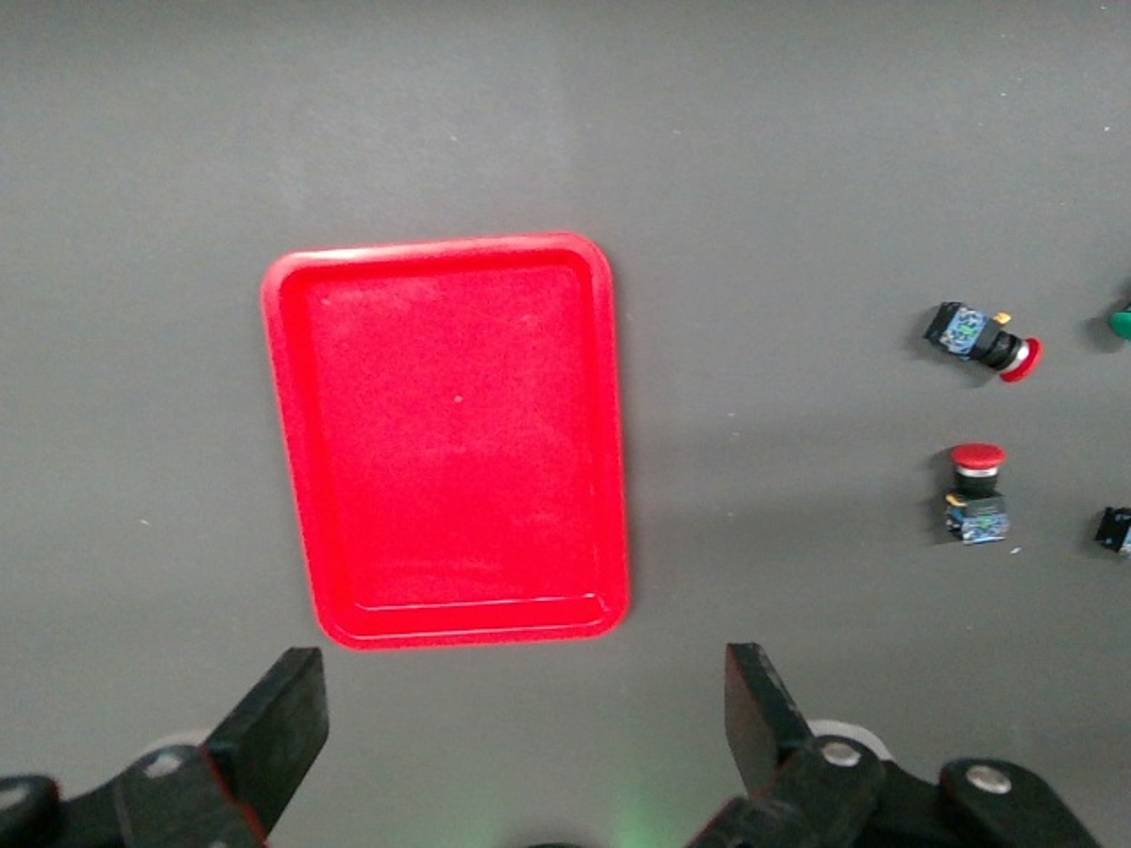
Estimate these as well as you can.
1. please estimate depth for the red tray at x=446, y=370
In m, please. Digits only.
0.554
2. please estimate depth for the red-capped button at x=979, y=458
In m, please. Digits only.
0.549
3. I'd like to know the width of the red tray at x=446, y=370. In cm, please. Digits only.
26.5
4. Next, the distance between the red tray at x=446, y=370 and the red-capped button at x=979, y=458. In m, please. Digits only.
0.437
